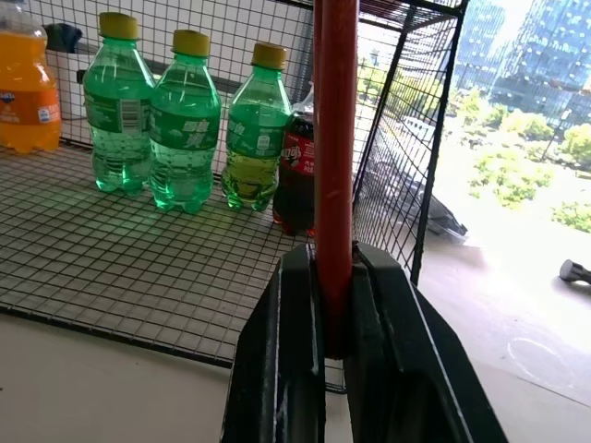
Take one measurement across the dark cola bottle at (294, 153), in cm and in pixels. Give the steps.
Actual span ≈ 12.2 cm
Edges: (293, 234), (295, 105)
Span in pixels = √((295 - 293)² + (234 - 105)²) = 129 px
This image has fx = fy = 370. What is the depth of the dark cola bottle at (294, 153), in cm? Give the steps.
Distance from the camera = focal length × actual span / span in pixels = 370 × 12.2 / 129 = 35.0 cm
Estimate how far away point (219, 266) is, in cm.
29.6
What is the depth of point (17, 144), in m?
0.38
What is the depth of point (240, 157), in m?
0.35
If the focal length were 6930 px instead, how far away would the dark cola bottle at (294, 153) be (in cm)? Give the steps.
Distance from the camera = focal length × actual span / span in pixels = 6930 × 12.2 / 129 = 655.4 cm
